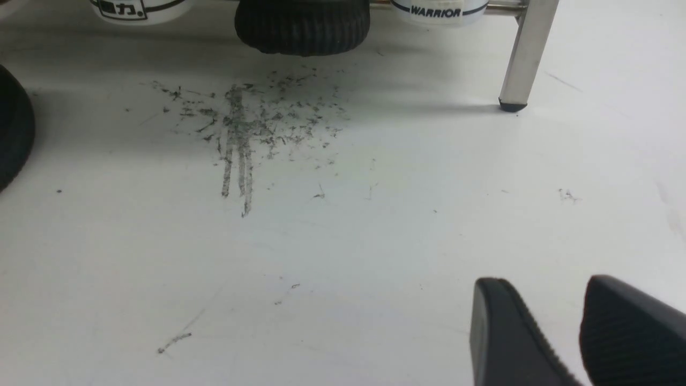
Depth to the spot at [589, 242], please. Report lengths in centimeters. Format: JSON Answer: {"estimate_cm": 29.6}
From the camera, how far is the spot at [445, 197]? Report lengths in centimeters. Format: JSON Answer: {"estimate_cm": 32.0}
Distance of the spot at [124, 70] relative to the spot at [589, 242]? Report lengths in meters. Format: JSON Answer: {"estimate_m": 0.386}
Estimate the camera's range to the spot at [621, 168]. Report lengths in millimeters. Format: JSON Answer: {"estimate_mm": 348}
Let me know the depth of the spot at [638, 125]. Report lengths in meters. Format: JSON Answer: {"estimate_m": 0.387}
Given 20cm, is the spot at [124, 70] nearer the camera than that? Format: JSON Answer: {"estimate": false}
